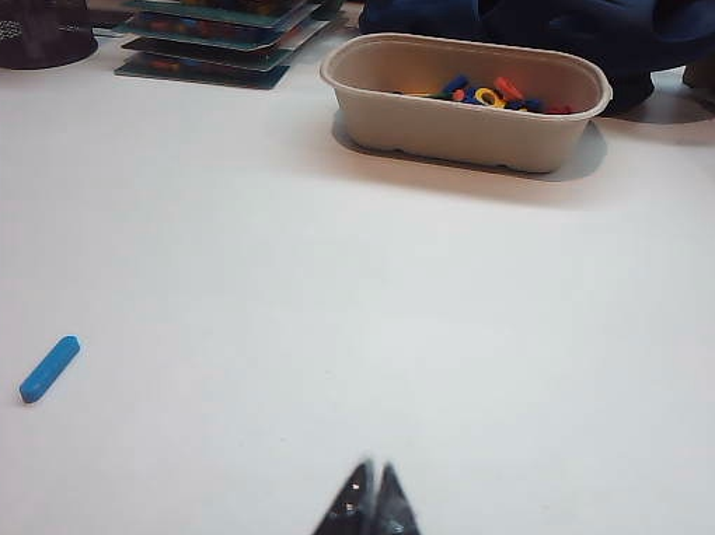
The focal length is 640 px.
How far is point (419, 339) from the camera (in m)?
0.290
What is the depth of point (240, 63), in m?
0.503
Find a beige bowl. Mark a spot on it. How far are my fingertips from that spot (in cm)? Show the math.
Where the fingertips would meet: pixel (374, 468), depth: about 9.6 cm
Beige bowl: pixel (372, 67), depth: about 47.5 cm
Forward = object depth - fingertip depth = 47.5 - 9.6 = 37.9 cm
Right of the fingertips: about -3.7 cm
Down from the fingertips: about -15.1 cm
Distance = sqrt(forward^2 + right^2 + down^2) = sqrt(37.9^2 + (-3.7)^2 + (-15.1)^2) = 41.0 cm
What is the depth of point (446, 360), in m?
0.280
